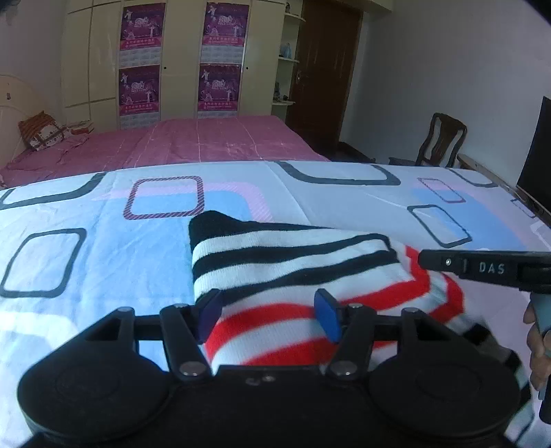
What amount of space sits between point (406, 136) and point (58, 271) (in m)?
2.854

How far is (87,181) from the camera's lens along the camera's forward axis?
0.343 metres

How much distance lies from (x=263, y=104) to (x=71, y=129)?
180.7 cm

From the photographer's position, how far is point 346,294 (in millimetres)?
178

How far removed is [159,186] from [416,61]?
9.203 ft

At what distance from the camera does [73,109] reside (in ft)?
5.345

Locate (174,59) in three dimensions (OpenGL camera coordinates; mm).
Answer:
(-834, 1535, -1757)

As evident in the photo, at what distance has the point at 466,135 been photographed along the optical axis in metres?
1.582

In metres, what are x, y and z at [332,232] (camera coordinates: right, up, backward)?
(0.060, 0.002, -0.243)

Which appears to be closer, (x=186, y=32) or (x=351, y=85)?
(x=186, y=32)

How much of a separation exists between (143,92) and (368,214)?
2.320 meters

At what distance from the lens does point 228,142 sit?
1.253 metres

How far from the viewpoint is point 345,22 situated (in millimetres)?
2248

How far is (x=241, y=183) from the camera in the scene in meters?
0.376

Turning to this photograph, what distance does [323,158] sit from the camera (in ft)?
3.955

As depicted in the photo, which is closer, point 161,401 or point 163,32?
point 161,401

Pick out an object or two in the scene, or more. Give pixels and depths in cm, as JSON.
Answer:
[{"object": "bed", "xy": [207, 141], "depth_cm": 124.0}, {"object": "wooden chair", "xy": [442, 139], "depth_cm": 182.2}, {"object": "striped knitted garment", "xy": [293, 272], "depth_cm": 18.9}, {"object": "wardrobe", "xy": [179, 58], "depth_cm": 176.8}]

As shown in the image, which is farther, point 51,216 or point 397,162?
point 397,162
